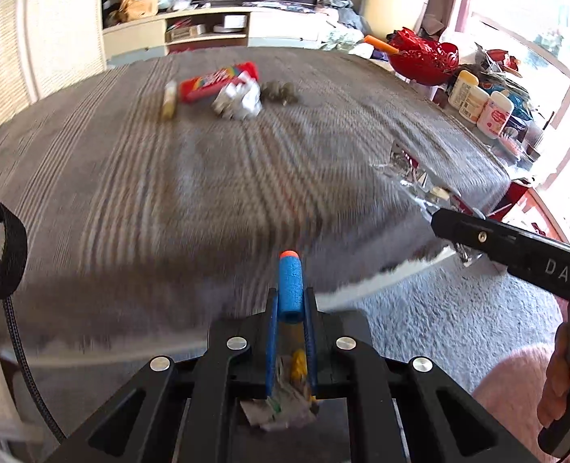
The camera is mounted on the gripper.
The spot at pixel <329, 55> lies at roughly 488 mm from the camera.
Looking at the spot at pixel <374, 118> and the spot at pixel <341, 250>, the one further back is the spot at pixel <374, 118>.
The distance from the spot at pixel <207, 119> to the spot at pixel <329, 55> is 446 mm.
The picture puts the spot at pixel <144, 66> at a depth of 360 mm.
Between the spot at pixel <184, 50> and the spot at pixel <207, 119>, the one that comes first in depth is the spot at pixel <207, 119>.
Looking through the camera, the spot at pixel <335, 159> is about 210 mm away.
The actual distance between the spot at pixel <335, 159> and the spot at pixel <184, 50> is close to 1596 mm.
